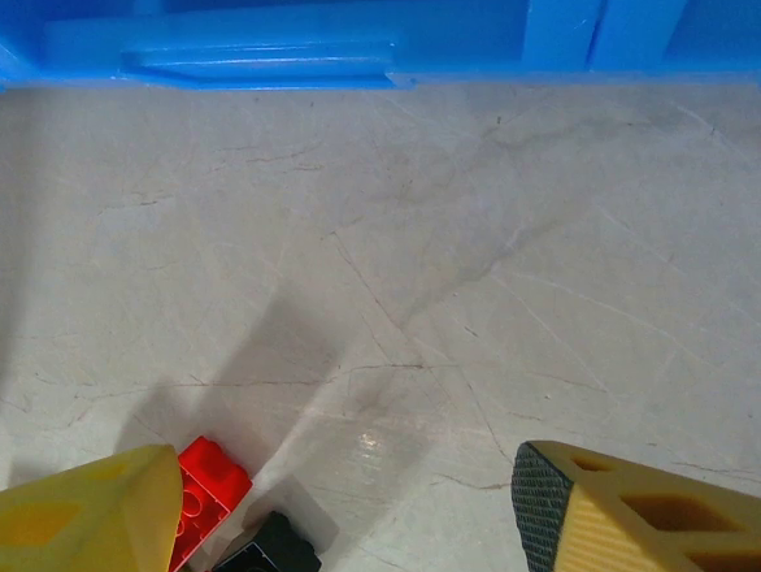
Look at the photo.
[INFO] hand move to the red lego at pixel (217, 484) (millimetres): 52 to the left, then 95 down, then 82 forward
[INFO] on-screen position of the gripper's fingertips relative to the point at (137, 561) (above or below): above
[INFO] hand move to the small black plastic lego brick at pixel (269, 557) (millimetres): 30 to the left, then 116 down, then 65 forward
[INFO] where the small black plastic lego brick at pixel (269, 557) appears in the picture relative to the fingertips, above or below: below
